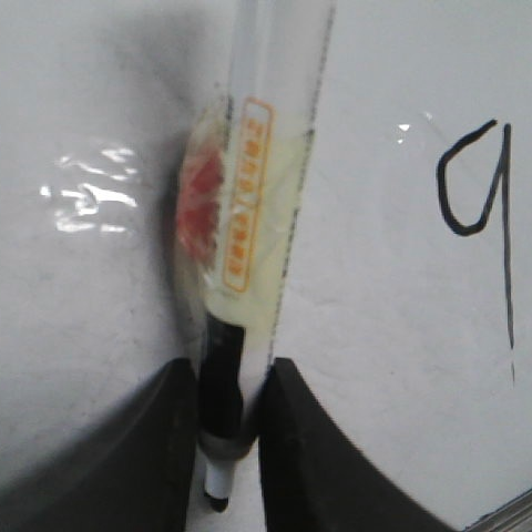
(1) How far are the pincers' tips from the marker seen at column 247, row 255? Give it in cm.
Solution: 4.4 centimeters
